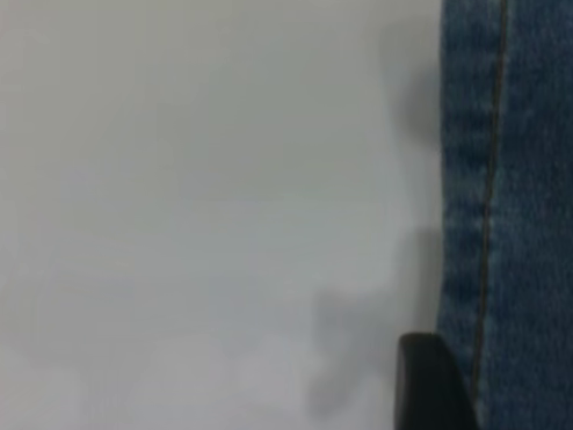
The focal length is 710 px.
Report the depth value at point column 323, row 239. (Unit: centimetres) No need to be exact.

22 centimetres

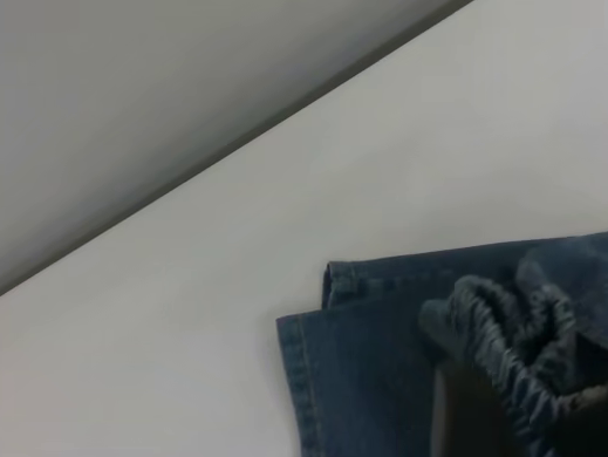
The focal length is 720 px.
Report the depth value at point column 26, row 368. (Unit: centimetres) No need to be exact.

52 centimetres

